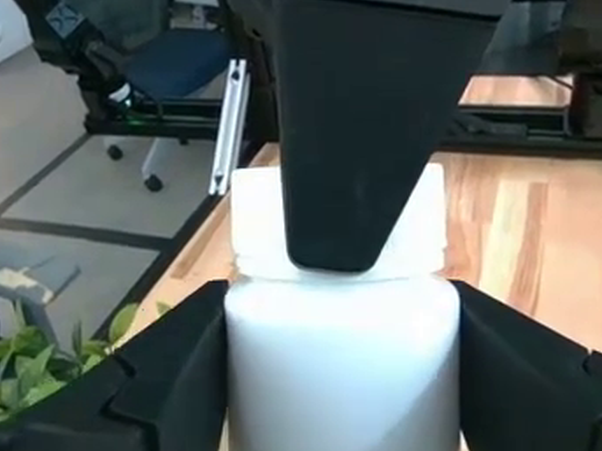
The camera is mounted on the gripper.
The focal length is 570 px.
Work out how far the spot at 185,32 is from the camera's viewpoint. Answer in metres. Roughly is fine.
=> 2.3m
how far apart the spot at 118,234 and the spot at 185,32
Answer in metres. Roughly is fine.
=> 0.9m
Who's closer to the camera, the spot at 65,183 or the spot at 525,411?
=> the spot at 525,411
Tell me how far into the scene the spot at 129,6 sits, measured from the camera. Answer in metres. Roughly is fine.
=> 2.4m
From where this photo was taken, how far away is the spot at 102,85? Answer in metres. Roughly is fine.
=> 0.7m
